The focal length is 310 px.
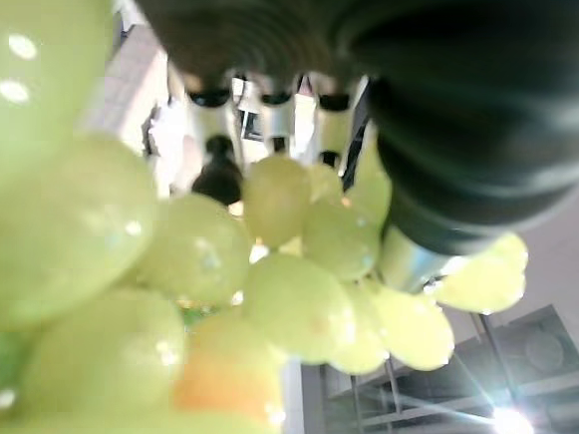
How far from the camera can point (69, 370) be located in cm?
5.5

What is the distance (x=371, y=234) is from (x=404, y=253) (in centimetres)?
1.5

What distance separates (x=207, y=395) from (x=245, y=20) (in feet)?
0.255

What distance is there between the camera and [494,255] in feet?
0.321

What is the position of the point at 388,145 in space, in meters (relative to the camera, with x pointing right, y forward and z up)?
(0.019, 0.061, 0.014)

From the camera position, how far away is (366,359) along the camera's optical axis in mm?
102

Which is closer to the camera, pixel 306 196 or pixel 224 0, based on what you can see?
pixel 224 0

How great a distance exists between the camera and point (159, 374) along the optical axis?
58mm

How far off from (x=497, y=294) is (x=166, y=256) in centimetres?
10.4

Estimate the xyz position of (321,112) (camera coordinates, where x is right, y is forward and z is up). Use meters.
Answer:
(0.013, 0.133, 0.044)

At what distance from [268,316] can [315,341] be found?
0.052 feet

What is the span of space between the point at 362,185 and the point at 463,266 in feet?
0.136

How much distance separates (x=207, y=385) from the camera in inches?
2.63

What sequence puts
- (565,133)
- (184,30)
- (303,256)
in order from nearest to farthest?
(565,133) → (184,30) → (303,256)

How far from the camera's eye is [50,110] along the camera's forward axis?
51 millimetres

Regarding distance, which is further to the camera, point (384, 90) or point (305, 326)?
point (305, 326)

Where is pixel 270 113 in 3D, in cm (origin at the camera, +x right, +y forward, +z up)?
(-0.8, 13.4, 4.3)

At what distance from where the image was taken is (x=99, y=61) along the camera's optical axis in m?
0.055

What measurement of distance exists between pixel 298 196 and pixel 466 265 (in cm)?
5.9

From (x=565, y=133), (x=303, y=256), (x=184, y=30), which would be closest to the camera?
(x=565, y=133)

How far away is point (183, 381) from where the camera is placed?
65 millimetres

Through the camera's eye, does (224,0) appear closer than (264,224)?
Yes

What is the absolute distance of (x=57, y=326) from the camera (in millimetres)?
60
